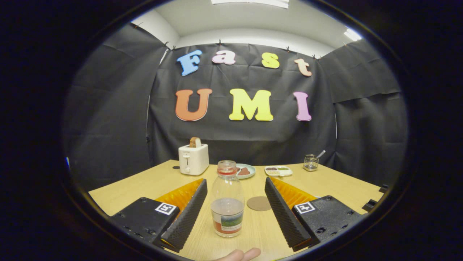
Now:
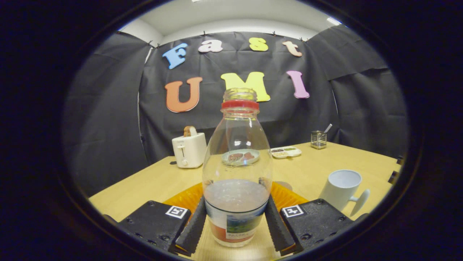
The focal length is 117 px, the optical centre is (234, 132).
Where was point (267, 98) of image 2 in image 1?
[271, 117]
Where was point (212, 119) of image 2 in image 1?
[217, 131]
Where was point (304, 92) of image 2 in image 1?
[307, 114]
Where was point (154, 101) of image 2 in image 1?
[164, 106]
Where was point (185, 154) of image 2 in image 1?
[189, 163]
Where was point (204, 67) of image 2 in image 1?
[216, 79]
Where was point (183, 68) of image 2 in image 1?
[196, 77]
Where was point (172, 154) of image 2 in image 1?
[175, 159]
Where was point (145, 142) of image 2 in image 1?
[150, 143]
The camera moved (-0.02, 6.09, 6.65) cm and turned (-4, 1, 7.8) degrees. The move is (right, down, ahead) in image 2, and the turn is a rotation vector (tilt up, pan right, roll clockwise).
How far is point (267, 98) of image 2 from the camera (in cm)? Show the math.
In image 1: (271, 117)
Lens distortion: too large to triangulate
Depth: about 82.1 cm
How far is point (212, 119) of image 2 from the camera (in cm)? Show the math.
In image 1: (217, 131)
Lens distortion: small
With the camera's turn undone = (217, 131) rotated by (4, -1, -7.8) degrees = (214, 125)
Parallax in y = 125 - 119 = 6 px, too small to triangulate
Depth: about 80.9 cm
